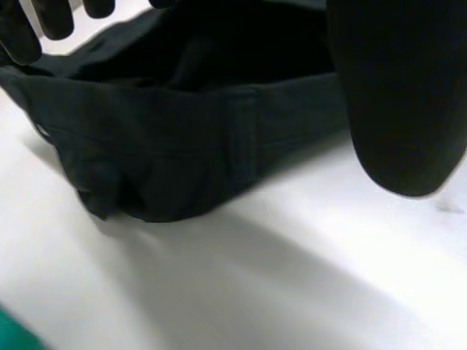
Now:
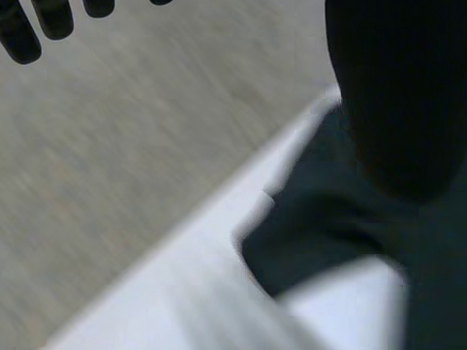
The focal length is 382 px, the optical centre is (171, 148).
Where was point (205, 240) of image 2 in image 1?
out of view
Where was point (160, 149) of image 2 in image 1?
out of view
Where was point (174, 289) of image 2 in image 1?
out of view
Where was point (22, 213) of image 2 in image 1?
out of view
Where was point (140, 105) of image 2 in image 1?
out of view
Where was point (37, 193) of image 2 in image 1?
out of view
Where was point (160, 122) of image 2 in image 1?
out of view
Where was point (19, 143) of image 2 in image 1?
out of view
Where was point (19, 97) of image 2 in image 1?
out of view
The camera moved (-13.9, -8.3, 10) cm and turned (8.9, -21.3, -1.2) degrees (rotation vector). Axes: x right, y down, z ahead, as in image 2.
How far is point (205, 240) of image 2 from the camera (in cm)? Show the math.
In image 1: out of view, so can't triangulate
Estimated depth ≈ 55.6 cm
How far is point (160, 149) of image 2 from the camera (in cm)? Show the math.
In image 1: out of view, so can't triangulate
Estimated depth ≈ 60.6 cm
